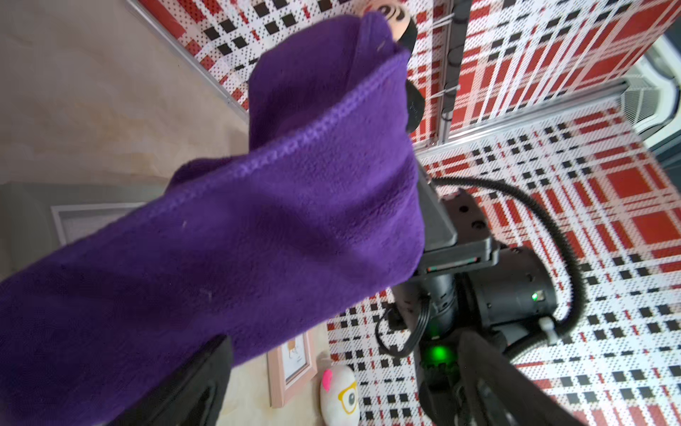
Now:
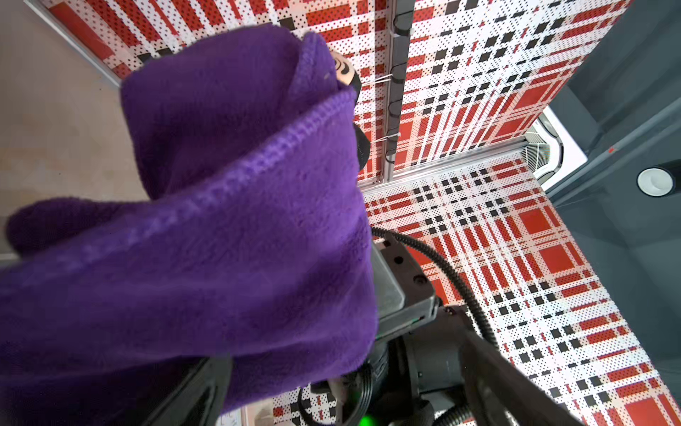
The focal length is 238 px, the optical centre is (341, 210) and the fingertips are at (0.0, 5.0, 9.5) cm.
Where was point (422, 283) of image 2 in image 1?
[480, 228]
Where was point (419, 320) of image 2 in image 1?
[476, 262]
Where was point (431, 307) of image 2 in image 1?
[488, 250]
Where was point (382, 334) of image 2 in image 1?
[436, 267]
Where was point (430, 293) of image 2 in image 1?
[485, 235]
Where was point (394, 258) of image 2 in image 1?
[460, 207]
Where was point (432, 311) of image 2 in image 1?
[490, 256]
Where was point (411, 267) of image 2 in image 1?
[473, 215]
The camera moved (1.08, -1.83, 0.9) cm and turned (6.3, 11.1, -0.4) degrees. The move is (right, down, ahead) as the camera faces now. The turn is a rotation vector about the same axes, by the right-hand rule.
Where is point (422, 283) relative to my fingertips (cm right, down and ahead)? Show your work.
Match in image 1: (480, 228)
Lens distortion: small, but non-square pixels can throw off triangulation
Depth by eye ≈ 14.0 cm
Right of the camera ≈ 4.7 cm
Down from the camera ≈ 4.1 cm
Offset = (right, down, depth) - fingertips = (4.7, 4.1, 14.0) - (0.0, 5.0, 9.5) = (4.7, -0.9, 4.5) cm
Between the fingers? no
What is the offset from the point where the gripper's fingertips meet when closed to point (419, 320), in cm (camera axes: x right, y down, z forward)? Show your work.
Match in image 1: (476, 262)
Lens distortion: small, but non-square pixels can throw off triangulation
Depth by eye ≈ 14.1 cm
Right of the camera ≈ 4.6 cm
Down from the camera ≈ 6.1 cm
Offset = (right, down, depth) - fingertips = (4.6, 6.1, 14.1) - (0.0, 5.0, 9.5) = (4.6, 1.1, 4.6) cm
Between the fingers? no
